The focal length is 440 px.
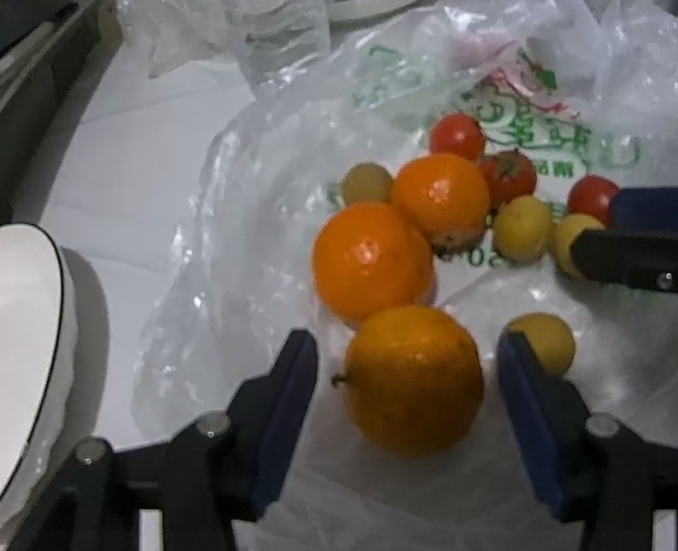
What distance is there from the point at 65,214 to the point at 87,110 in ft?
0.51

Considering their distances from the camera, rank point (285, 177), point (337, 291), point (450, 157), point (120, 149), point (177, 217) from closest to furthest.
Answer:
1. point (337, 291)
2. point (450, 157)
3. point (285, 177)
4. point (177, 217)
5. point (120, 149)

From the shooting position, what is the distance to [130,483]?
0.228ft

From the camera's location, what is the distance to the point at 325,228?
0.482 ft

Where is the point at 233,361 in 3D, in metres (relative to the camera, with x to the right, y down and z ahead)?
(-0.037, 0.030, 0.147)

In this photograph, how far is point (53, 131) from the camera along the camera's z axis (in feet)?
1.09

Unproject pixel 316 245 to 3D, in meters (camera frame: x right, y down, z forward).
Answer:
(-0.007, -0.010, 0.147)

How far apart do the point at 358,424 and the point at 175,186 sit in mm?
186

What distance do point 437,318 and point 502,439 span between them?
51mm

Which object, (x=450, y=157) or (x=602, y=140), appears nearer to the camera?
(x=450, y=157)

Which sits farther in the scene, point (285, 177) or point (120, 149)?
point (120, 149)

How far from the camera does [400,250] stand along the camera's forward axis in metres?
0.14

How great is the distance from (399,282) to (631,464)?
90 mm

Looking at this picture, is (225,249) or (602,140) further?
(602,140)

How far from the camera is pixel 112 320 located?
189 mm

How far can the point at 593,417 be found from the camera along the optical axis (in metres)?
0.07

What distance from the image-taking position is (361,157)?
21.1 centimetres

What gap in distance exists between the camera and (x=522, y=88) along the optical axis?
212 millimetres

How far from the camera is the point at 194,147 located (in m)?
0.26

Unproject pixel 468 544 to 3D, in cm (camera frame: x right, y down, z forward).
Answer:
(3.6, 8.4, 11.1)

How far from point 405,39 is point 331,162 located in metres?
0.08

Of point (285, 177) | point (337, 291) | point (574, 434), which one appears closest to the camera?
point (574, 434)

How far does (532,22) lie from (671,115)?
0.367 ft
